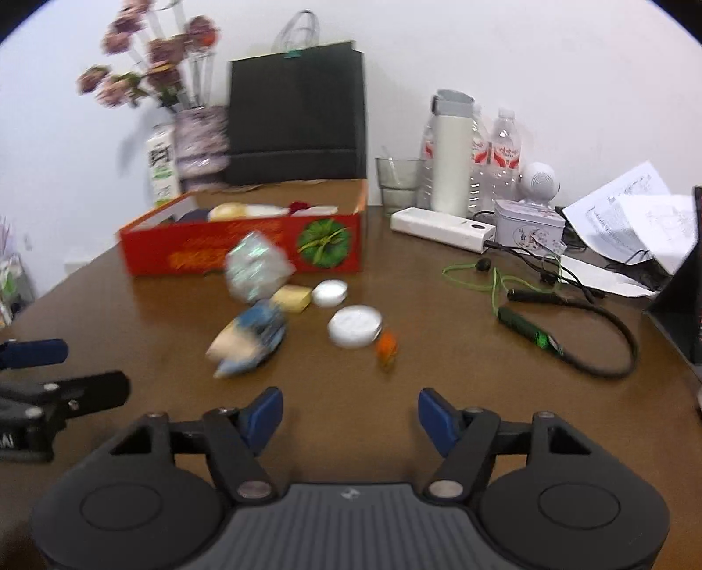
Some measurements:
Input: Give a pixel on the white flask, and its distance along the optical axis in centimeters.
Output: (449, 162), 45 centimeters
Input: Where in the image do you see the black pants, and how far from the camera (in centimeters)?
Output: Can't see any black pants
